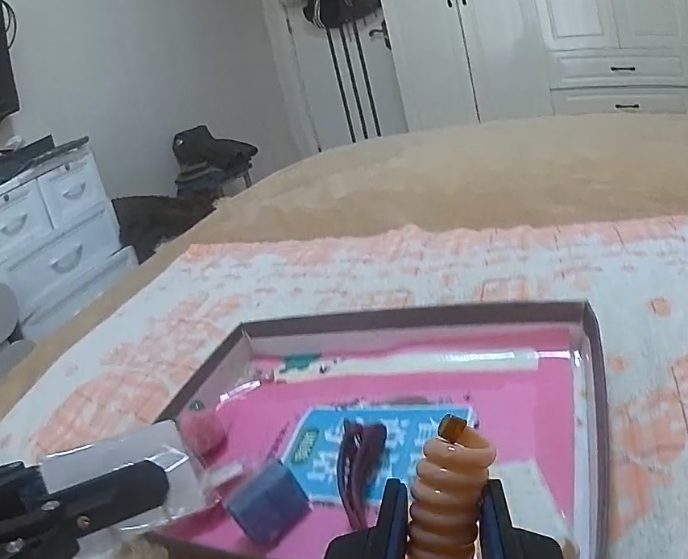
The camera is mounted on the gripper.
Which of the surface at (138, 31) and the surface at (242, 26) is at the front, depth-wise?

the surface at (138, 31)

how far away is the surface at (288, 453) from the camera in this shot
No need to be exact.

0.3 metres

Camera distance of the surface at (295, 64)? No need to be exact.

3.3 metres

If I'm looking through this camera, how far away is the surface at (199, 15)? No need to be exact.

2.6 metres

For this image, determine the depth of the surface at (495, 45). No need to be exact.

2.3 metres

